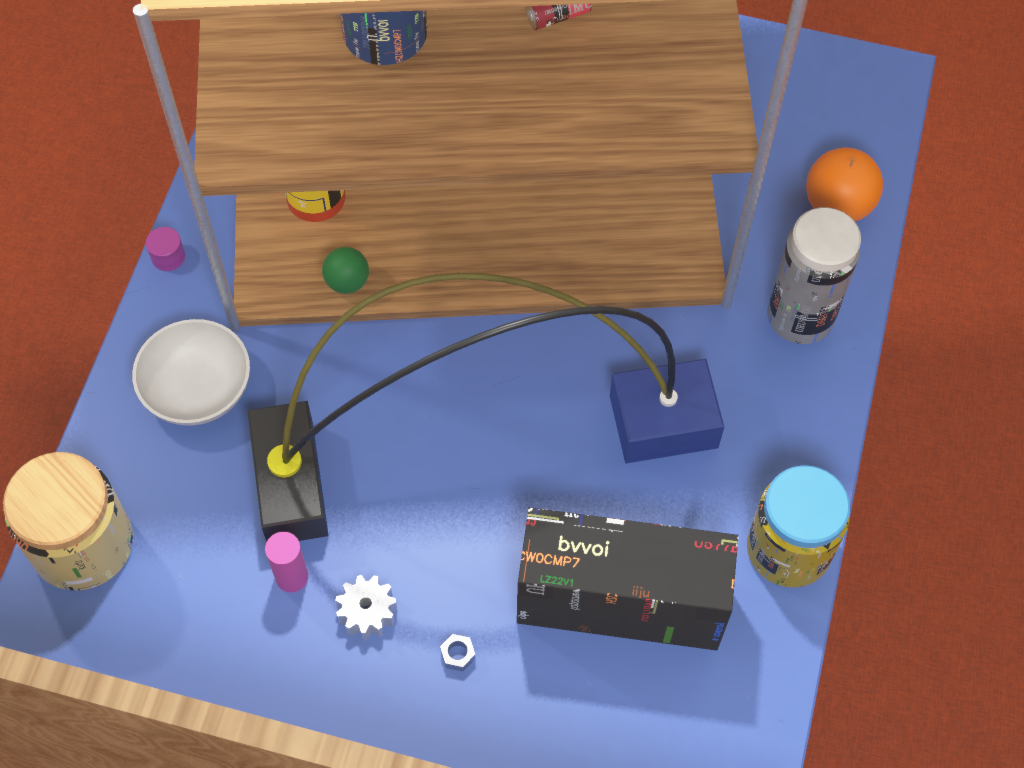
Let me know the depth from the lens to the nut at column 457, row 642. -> Around 137 cm
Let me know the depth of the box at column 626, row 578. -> Around 130 cm
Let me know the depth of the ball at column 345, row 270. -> Around 148 cm
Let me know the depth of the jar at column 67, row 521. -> Around 132 cm
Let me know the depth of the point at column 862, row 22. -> Around 270 cm
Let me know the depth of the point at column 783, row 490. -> Around 133 cm
